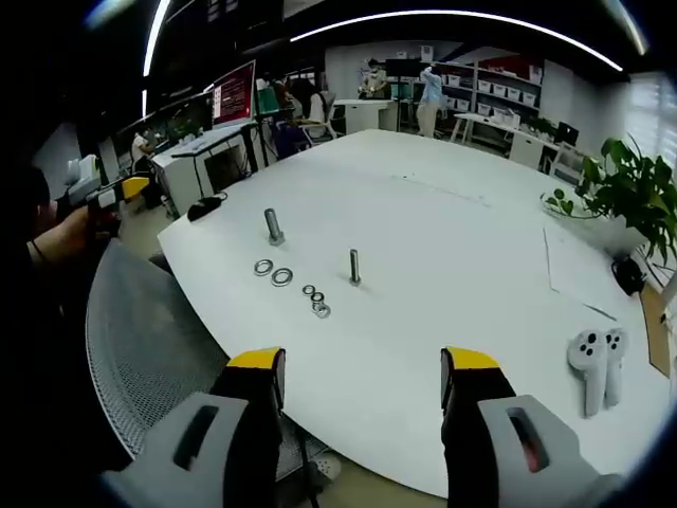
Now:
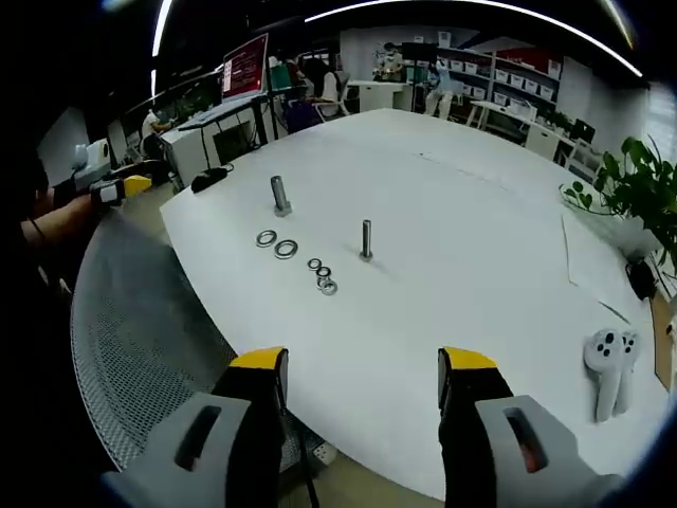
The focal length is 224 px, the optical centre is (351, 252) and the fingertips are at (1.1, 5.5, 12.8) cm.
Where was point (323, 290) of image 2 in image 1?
[317, 313]
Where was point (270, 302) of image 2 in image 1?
[270, 325]
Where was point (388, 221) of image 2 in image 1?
[376, 245]
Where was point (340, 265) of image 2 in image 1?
[332, 290]
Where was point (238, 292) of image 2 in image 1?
[240, 317]
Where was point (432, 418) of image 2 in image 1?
[431, 422]
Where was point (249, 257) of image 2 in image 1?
[247, 285]
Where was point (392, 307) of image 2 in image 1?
[381, 326]
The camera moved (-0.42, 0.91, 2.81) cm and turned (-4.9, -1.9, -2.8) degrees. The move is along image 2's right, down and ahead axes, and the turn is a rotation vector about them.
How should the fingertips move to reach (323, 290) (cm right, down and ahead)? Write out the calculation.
Match in image 1: (317, 313)
Lens distortion: small
Corrected for the turn = (317, 313) rotated by (4.9, 1.9, 2.8) degrees = (323, 291)
Disparity in y = 291 - 290 = 1 px, too small to triangulate
Depth by eye ≈ 25.9 cm
Right of the camera = (x - centre x) × depth / focal length = (323 - 351) × 25.9 / 224 = -3.2 cm
Down from the camera = (y - centre y) × depth / focal length = (290 - 252) × 25.9 / 224 = 4.4 cm
From the fingertips = (right, down, depth) - fingertips = (-3.2, 4.4, 25.9) - (1.1, 5.5, 12.8) = (-4.3, -1.1, 13.1) cm
Between the fingers? no
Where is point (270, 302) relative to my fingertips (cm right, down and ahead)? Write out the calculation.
Match in image 1: (270, 325)
Lens distortion: small
Corrected for the turn = (270, 325) rotated by (4.9, 1.9, 2.8) degrees = (277, 300)
Disparity in x = 277 - 270 = 7 px, too small to triangulate
Depth by eye ≈ 25.0 cm
Right of the camera ≈ -9.7 cm
Down from the camera ≈ 5.9 cm
From the fingertips = (right, down, depth) - fingertips = (-9.7, 5.9, 25.0) - (1.1, 5.5, 12.8) = (-10.8, 0.4, 12.2) cm
Between the fingers? no
